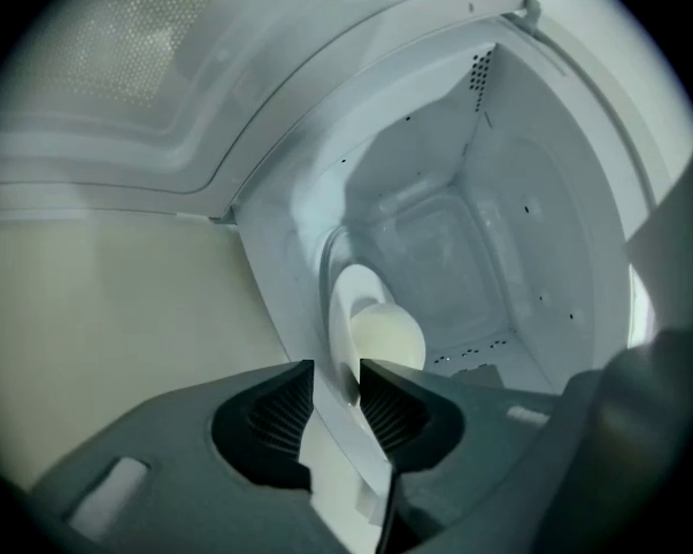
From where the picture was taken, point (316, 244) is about 14.4 cm away.
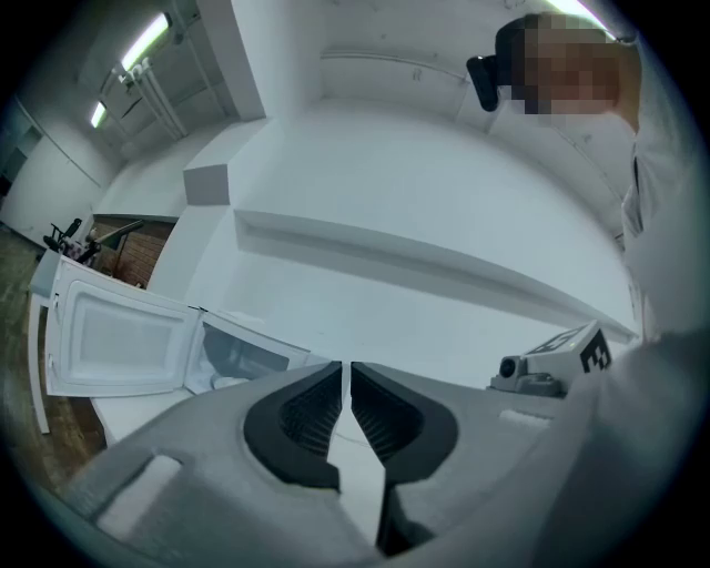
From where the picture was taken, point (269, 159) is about 83.8 cm away.
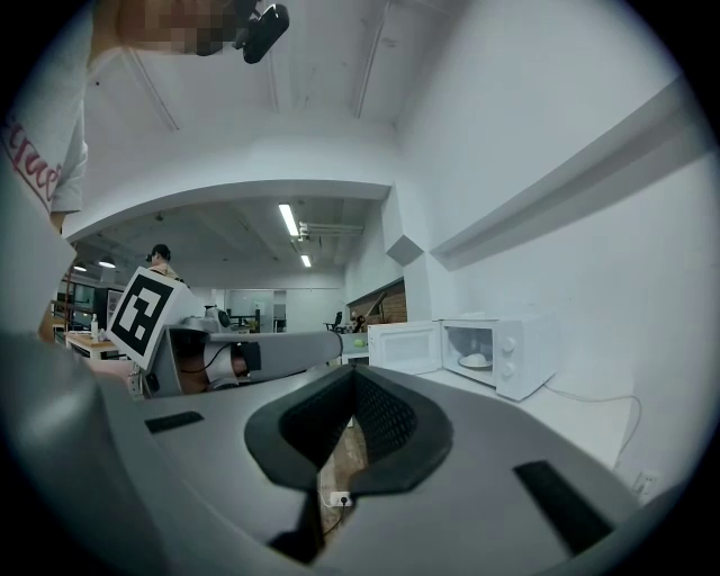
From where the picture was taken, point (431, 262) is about 118.5 cm away.
